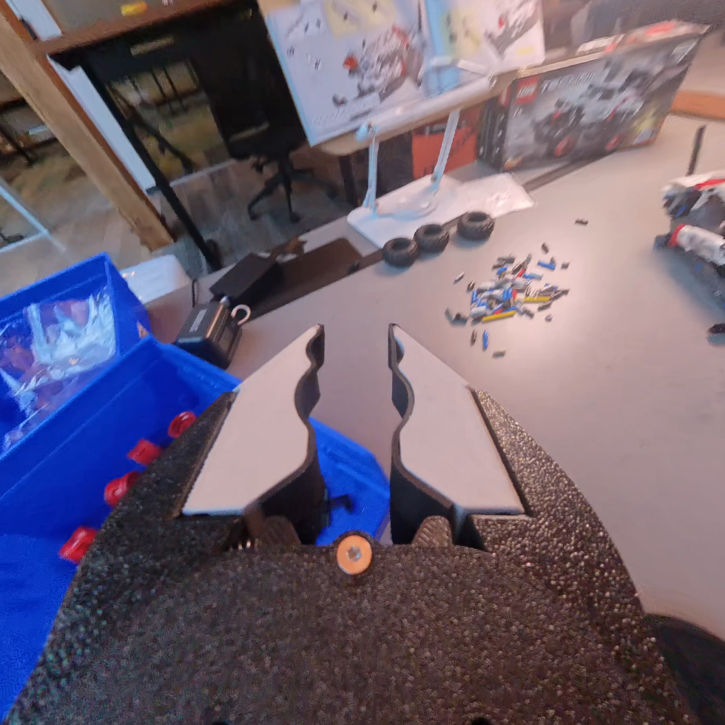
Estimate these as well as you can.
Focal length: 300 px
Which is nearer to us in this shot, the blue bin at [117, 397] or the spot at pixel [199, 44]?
blue bin at [117, 397]
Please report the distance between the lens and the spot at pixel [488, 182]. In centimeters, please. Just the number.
56.8
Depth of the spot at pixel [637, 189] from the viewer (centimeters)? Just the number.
48.0
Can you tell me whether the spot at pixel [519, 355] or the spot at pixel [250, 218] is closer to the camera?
spot at pixel [519, 355]
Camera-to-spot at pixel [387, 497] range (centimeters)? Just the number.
23.2
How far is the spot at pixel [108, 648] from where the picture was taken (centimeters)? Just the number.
4.3
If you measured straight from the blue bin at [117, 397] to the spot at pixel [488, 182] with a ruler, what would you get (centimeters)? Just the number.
66.2
